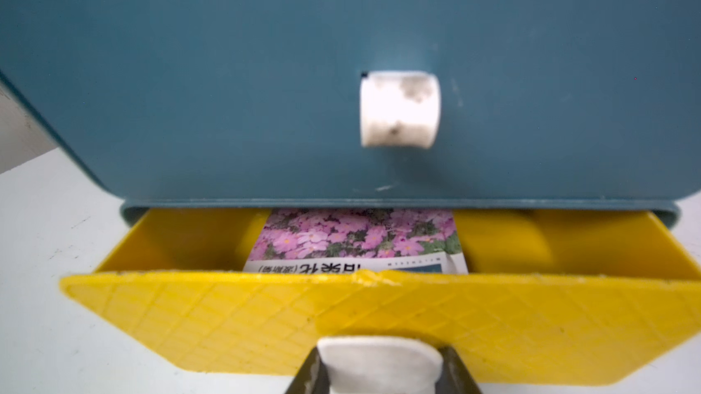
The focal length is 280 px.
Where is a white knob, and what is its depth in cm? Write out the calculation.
Position in the image: (399, 107)
Edges: (360, 109), (440, 109)
Apparent span = 440 - 360 = 80 px
Real span ~ 1.5 cm
Distance = focal length * real span / apparent span = 280 * 1.5 / 80 = 5.2 cm
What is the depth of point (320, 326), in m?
0.080
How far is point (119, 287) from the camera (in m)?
0.070
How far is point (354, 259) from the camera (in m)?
0.137
